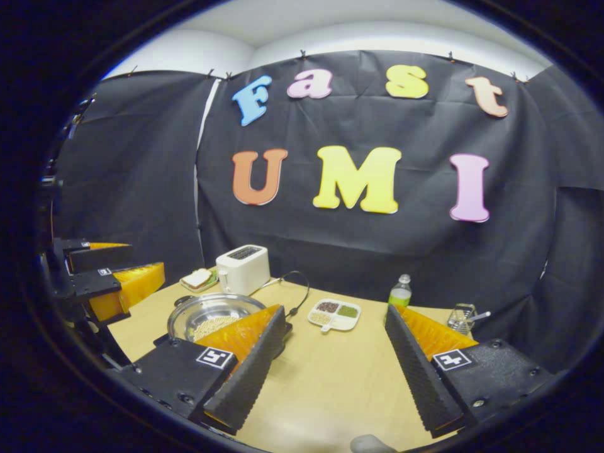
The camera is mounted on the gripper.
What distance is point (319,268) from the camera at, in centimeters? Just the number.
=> 88.2
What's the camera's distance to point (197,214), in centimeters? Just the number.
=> 107.4
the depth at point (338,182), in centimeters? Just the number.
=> 80.6
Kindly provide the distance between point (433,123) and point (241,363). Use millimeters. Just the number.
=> 928
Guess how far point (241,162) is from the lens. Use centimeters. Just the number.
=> 94.0
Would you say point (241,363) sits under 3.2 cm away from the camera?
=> no
